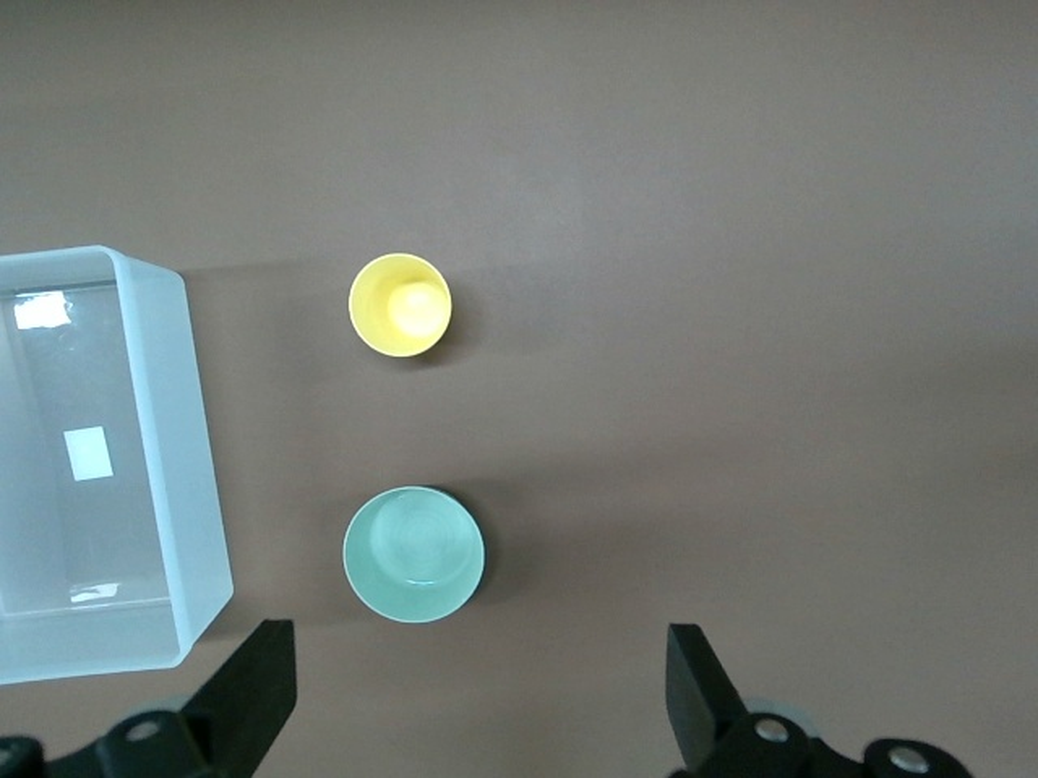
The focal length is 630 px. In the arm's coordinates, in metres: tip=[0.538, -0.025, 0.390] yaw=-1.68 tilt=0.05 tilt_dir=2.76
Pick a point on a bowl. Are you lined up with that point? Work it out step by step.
Bowl: at (412, 547)
Where the gripper would land: (519, 403)
Gap right in the image ≈ -0.101 m
Gap up in the image ≈ -0.132 m
Image right, in the arm's axes = (cos(yaw), sin(yaw)) = (cos(-1.68), sin(-1.68)) = (-0.109, -0.994)
Image up, in the arm's axes = (-sin(yaw), cos(yaw)) = (0.994, -0.109)
Move = gap right * image right + gap up * image up = -0.101 * (-0.109, -0.994) + (-0.132) * (0.994, -0.109) = (-0.120, 0.115) m
New position = tip + move = (0.538, -0.025) + (-0.120, 0.115) = (0.418, 0.090) m
Length of the move = sqrt((-0.120)^2 + 0.115^2) = 0.166 m
Lined up (within 0.02 m)? 0.166 >= 0.02, so no
